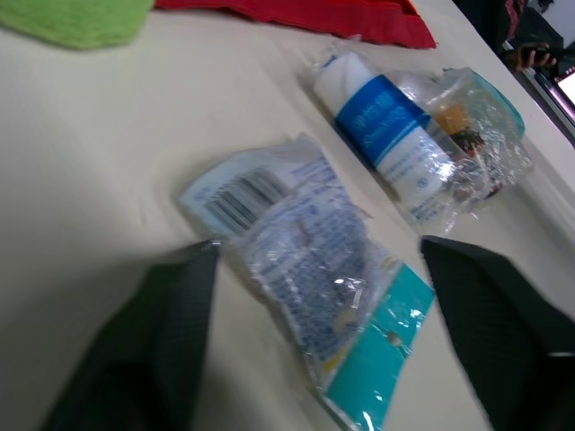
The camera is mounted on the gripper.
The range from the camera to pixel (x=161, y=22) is 135 millimeters.
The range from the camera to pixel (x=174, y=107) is 118 millimeters.
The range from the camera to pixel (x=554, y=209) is 322 millimeters.
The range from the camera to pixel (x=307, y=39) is 207 millimeters.
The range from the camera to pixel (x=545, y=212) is 303 millimeters.
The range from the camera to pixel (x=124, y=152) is 99 millimeters.
